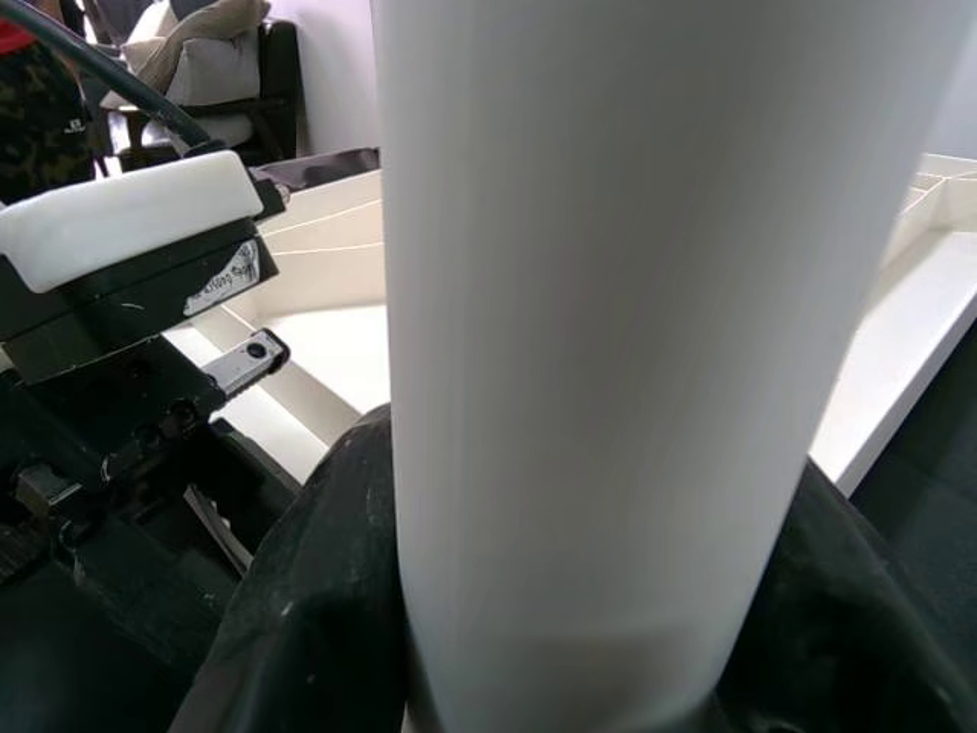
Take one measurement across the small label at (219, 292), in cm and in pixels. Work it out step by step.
Real span: about 1.6 cm
Edges: (199, 312), (257, 256)
Span in pixels = sqrt((257 - 199)^2 + (312 - 256)^2) = 81 px
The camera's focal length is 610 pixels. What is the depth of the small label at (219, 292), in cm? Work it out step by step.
Depth = focal length * real span / span in pixels = 610 * 1.6 / 81 = 12.0 cm
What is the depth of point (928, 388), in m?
0.258
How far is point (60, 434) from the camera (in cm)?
12.0
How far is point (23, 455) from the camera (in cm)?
12.2
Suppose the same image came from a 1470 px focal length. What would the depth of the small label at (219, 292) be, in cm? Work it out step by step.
Depth = focal length * real span / span in pixels = 1470 * 1.6 / 81 = 29.0 cm
